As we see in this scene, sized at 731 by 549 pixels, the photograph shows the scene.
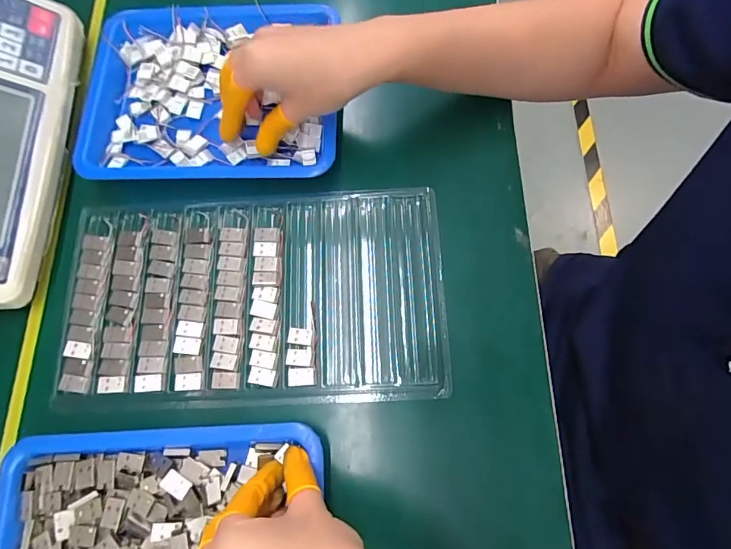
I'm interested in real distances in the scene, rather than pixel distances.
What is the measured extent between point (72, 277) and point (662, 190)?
4.298 feet

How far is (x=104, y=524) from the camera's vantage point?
27.6 cm

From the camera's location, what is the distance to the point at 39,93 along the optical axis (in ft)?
1.167

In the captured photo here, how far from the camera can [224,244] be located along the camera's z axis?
1.111ft

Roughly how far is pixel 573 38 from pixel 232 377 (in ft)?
1.178

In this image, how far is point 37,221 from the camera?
337 millimetres

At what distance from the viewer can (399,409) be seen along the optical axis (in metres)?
0.305

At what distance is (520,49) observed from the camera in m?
0.321

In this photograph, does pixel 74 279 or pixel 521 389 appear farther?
pixel 74 279

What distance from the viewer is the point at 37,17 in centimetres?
36.8

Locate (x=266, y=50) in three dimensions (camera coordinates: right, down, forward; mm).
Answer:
(-65, -147, 279)

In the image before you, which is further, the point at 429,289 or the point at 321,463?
the point at 429,289

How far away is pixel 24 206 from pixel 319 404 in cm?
27.7

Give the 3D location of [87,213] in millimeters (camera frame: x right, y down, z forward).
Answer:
(-236, -52, 359)

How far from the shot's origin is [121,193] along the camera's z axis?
365mm

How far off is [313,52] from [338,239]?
13.3cm

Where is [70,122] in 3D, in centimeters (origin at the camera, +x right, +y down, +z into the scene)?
(-25.7, -13.2, 36.9)

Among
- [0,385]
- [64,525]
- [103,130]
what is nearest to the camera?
[64,525]

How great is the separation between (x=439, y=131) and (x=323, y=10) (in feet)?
0.489

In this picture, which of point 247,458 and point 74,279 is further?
point 74,279

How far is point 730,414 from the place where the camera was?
0.710 feet

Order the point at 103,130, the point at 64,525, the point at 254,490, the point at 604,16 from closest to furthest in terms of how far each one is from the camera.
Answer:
the point at 254,490 < the point at 64,525 < the point at 604,16 < the point at 103,130

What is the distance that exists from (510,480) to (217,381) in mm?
217
